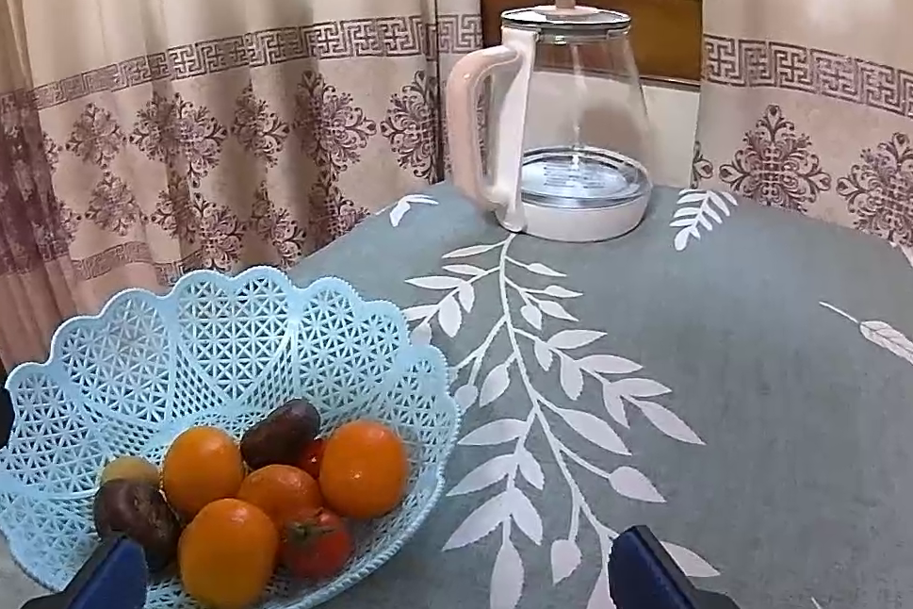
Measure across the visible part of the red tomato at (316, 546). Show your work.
Actual size ~ 2.7 cm
Edge pixels: (281, 560), (350, 534)
Size in the image = sqrt((350 - 281)**2 + (560 - 534)**2) = 74 px
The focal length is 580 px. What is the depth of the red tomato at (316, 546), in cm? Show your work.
Distance = focal length * actual size / size in the image = 580 * 2.7 / 74 = 21.2 cm
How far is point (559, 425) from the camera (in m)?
0.291
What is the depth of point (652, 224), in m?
0.468
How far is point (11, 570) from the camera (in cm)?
23.4
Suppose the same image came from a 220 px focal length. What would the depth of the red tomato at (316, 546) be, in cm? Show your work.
Distance = focal length * actual size / size in the image = 220 * 2.7 / 74 = 8.0 cm
